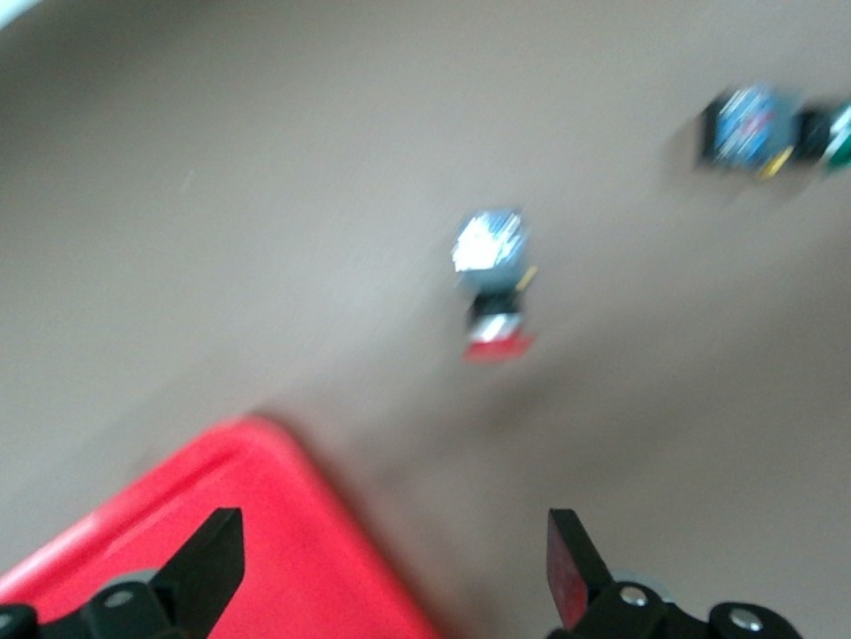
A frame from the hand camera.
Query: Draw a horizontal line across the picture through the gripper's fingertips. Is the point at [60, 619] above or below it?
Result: The point at [60, 619] appears below the gripper's fingertips in the picture.
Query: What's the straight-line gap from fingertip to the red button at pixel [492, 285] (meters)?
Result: That's about 0.166 m.
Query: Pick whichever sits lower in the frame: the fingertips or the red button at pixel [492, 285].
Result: In the frame, the fingertips appear lower than the red button at pixel [492, 285].
